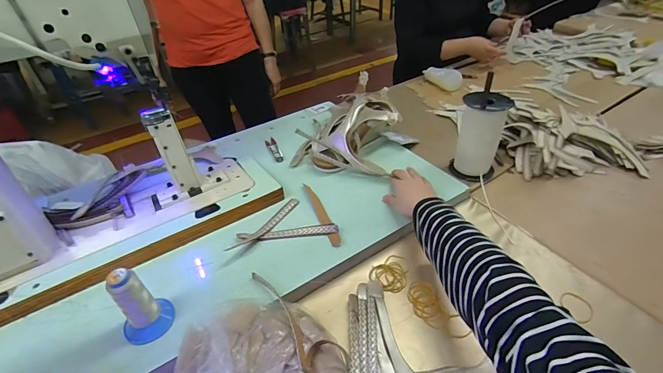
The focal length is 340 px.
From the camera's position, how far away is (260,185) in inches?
27.20

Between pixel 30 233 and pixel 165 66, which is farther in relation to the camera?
pixel 165 66

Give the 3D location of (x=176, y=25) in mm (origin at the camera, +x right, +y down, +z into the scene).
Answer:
(-505, -523, 1104)

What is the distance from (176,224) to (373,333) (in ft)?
1.29

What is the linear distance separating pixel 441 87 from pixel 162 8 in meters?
0.93

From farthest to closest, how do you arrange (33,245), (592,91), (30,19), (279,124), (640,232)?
(592,91) → (279,124) → (640,232) → (33,245) → (30,19)

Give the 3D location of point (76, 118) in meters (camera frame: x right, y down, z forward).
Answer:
(-1.671, -0.448, 2.224)

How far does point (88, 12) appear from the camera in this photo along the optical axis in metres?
0.48

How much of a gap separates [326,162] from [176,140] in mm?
301

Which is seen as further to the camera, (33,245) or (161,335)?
(33,245)

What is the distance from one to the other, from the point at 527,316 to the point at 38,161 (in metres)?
1.09

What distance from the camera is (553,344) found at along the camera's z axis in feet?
0.90

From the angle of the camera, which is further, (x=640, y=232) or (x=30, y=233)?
(x=640, y=232)

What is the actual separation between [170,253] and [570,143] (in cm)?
86.6

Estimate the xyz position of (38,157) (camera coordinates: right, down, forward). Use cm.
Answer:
(-75.2, -7.4, 87.0)

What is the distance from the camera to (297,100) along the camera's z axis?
2570 millimetres

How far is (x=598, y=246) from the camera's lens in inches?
23.62

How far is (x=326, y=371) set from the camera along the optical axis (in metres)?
0.42

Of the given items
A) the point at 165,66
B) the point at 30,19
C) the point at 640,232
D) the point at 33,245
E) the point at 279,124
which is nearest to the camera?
the point at 30,19

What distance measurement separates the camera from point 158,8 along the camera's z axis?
1069mm

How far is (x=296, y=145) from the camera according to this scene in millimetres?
832

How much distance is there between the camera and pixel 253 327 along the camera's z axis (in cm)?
45.2

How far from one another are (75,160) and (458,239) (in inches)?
40.71
